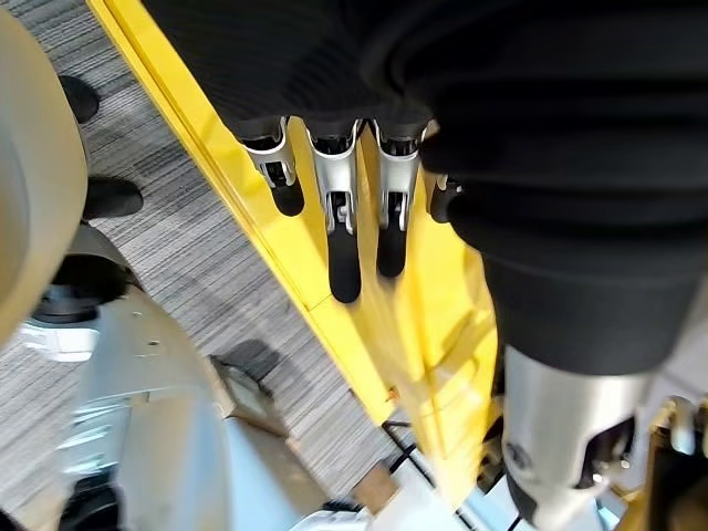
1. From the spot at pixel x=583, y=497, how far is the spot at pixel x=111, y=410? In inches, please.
About 11.0 in apart.
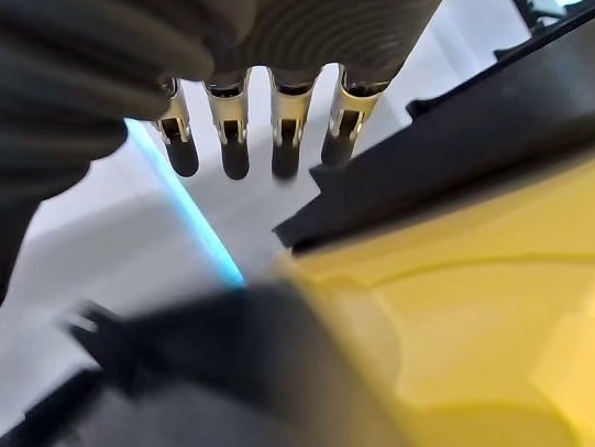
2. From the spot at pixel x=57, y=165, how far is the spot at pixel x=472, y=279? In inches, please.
About 6.6 in apart.
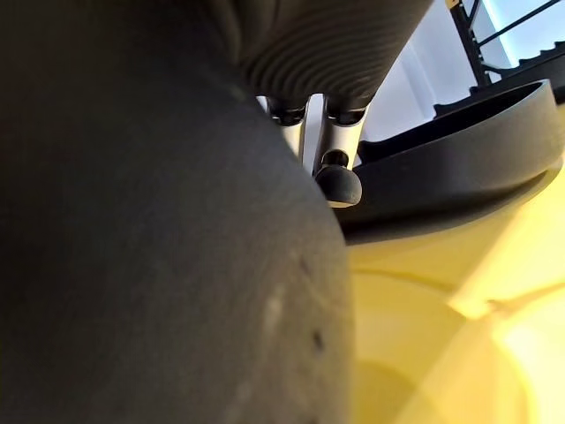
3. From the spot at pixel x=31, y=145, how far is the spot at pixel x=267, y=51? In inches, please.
About 2.3 in apart.
